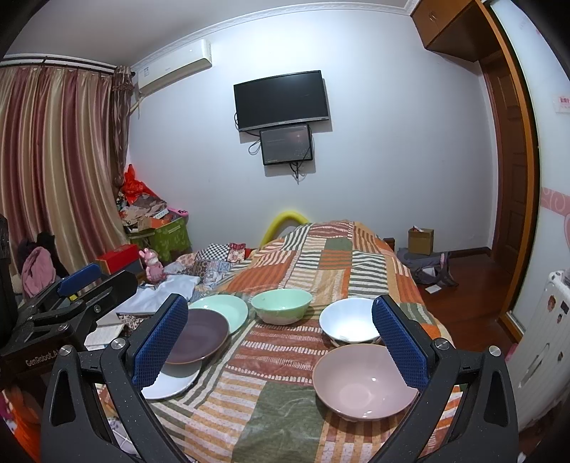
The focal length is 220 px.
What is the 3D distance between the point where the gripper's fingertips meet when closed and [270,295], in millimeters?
452

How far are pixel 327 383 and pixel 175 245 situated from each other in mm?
1829

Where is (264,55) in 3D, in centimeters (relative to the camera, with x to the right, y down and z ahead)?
(-12.4, -157.7, 143.2)

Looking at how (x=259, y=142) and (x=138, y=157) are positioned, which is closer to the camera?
(x=259, y=142)

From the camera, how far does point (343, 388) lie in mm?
274

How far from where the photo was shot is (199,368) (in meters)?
0.343

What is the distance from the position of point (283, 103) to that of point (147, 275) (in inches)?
61.51

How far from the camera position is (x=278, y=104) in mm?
1514

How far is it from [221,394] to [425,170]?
199.6 centimetres

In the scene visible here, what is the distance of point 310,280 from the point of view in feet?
2.244

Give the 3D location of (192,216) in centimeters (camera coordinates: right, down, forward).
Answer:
(-83.5, -20.2, 202.7)

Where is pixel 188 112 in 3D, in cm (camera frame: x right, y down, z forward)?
(-84.8, -116.8, 171.1)

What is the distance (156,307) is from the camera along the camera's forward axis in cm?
81.4

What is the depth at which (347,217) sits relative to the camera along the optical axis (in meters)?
1.777

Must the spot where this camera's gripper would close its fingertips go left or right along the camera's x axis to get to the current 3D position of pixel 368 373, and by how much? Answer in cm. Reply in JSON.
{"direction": "right", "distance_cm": 14.6}

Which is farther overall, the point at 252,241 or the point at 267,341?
the point at 252,241

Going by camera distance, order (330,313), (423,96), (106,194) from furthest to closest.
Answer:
(106,194), (423,96), (330,313)

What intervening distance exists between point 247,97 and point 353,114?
2.830 ft

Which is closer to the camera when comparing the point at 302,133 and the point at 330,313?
the point at 330,313

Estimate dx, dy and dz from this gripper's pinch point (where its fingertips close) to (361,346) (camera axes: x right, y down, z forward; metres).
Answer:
(0.137, 0.147, 0.190)

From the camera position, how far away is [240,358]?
37.0 cm

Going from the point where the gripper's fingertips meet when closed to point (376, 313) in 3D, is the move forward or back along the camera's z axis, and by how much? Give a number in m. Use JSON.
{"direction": "back", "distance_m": 0.022}

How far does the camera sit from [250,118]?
1.585 meters

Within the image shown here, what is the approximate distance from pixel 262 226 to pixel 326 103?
119.0 cm

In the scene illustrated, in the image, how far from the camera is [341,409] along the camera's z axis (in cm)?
23.3

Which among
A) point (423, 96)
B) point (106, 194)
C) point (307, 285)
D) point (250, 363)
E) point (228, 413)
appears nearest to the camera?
point (228, 413)

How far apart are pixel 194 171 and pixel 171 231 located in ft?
1.955
